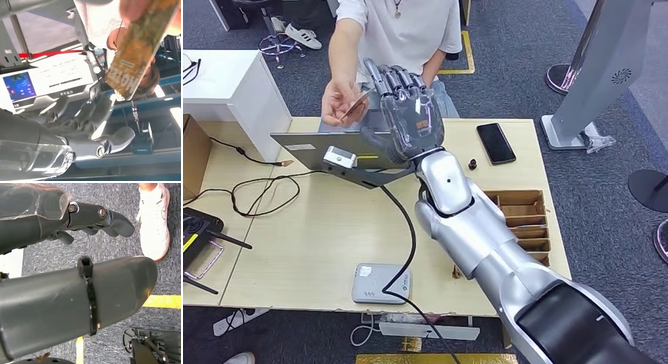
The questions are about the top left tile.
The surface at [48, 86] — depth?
600.2 cm
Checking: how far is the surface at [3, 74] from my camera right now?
110.4 cm
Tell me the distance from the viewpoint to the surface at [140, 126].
207.6 cm
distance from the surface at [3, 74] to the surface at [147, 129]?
165.5 cm
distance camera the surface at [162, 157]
206.8 cm
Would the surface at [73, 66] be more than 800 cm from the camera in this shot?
no
